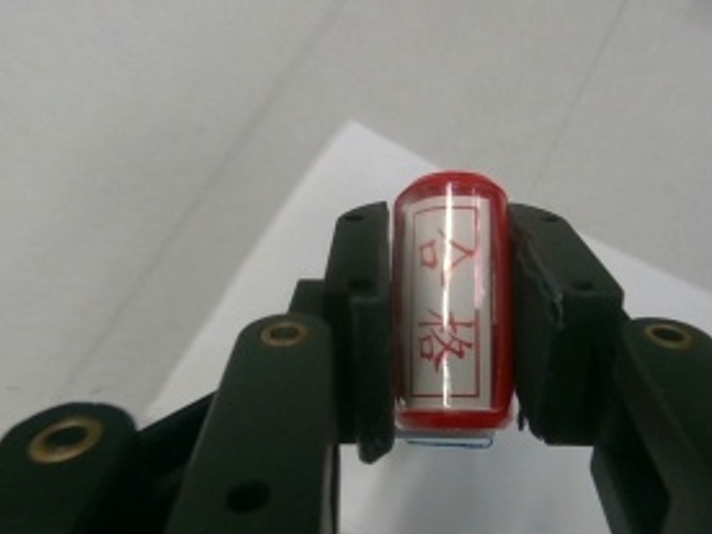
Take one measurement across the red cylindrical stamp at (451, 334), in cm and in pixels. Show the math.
Physical size ~ 4.8 cm
Edges: (446, 173), (455, 428)
Size in pixels = sqrt((455 - 446)**2 + (428 - 173)**2) = 255 px
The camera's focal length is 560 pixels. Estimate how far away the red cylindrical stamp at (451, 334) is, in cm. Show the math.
Distance from the camera = focal length * physical size / size in pixels = 560 * 4.8 / 255 = 10.5 cm
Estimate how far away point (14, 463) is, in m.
0.058
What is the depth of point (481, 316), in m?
0.102
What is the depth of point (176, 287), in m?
0.165
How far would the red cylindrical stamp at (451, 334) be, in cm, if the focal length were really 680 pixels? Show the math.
Distance from the camera = focal length * physical size / size in pixels = 680 * 4.8 / 255 = 12.8 cm
